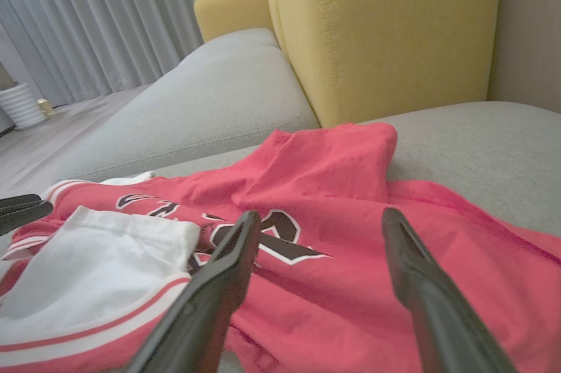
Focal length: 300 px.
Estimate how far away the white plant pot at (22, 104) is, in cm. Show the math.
Real size: about 27.2 cm
Opposite edges: (7, 113), (34, 98)
Size in pixels = sqrt((34 - 7)^2 + (113 - 98)^2) = 31 px
Depth = focal length * real size / size in pixels = 300 * 27.2 / 31 = 263.2 cm
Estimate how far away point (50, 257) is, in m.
0.21
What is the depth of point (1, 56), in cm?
277.2
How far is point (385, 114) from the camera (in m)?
0.53
